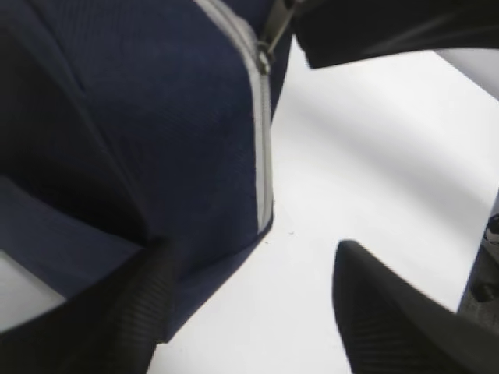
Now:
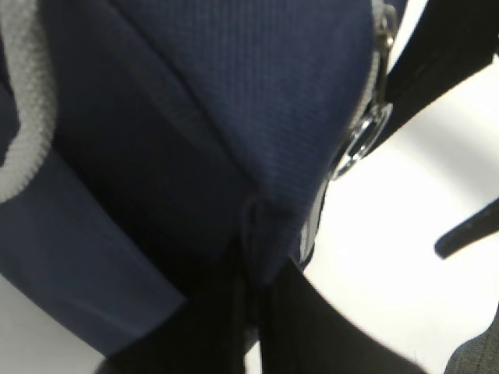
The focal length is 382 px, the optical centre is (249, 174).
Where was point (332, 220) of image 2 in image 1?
[307, 231]
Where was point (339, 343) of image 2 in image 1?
on the gripper
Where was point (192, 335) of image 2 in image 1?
on the gripper
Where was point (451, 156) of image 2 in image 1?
[416, 179]
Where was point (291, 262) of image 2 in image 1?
on the gripper
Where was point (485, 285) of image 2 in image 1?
[443, 292]
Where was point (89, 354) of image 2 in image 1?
hidden
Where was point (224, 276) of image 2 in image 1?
on the gripper
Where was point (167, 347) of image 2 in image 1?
on the gripper
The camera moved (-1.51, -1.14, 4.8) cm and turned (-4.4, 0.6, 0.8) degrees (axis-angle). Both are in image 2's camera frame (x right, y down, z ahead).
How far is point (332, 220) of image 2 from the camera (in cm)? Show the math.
In image 1: (307, 231)
Lens distortion: small
With the camera's turn undone = (307, 231) rotated by (4.4, -0.6, -0.8) degrees = (303, 200)
Shift in x = 303 - 332 = -29 px
Pixels from centre = 303 - 249 = 54 px
Depth = (focal length * move right - pixels from centre * move ahead) / shift = (382 * (-1.51) - 54 * 4.8) / (-29) = (-576.82 - 259.2) / (-29) = -836.02 / (-29) = 28.8 cm
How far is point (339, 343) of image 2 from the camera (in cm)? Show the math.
In image 1: it moves with the camera, so can't triangulate
Depth by eye ~ 6.5 cm
